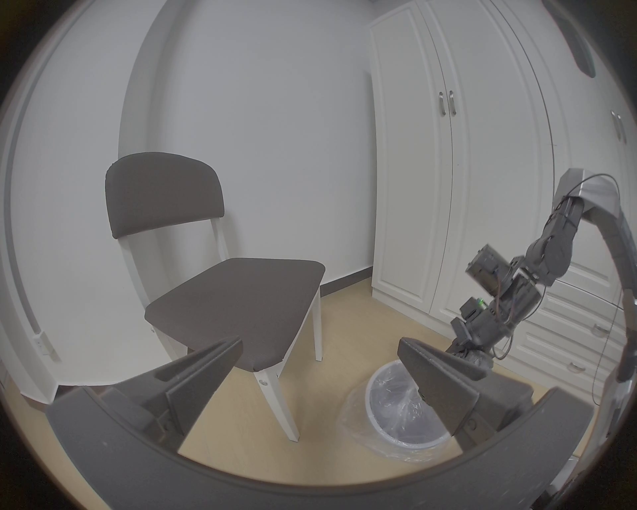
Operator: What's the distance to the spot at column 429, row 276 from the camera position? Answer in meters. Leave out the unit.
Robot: 0.727
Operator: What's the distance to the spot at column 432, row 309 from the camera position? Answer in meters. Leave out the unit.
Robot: 0.734
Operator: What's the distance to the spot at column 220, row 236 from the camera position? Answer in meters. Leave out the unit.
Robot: 0.584
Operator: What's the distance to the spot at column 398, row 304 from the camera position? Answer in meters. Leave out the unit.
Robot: 0.929
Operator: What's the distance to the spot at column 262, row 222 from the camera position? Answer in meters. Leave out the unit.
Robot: 0.792
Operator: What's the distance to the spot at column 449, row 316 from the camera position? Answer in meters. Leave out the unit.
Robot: 0.654
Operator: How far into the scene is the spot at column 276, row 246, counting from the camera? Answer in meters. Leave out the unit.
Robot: 0.860
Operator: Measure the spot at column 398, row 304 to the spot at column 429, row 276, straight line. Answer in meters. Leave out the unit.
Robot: 0.282
